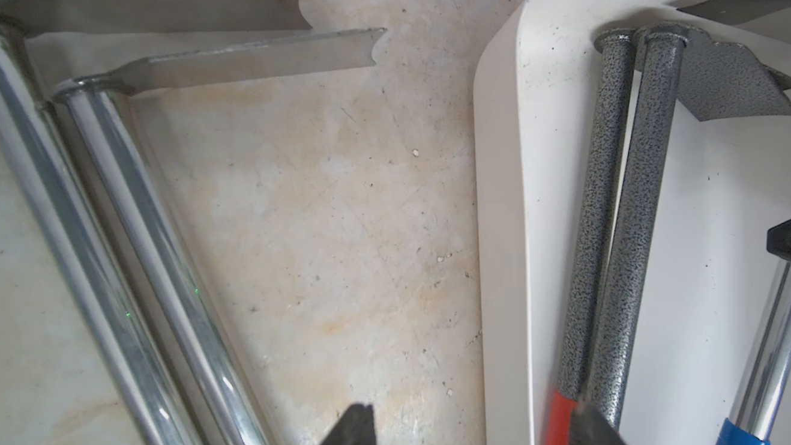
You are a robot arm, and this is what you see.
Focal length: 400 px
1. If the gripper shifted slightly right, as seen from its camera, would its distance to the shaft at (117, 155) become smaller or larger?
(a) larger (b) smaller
(a) larger
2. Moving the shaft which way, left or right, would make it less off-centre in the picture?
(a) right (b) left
(a) right
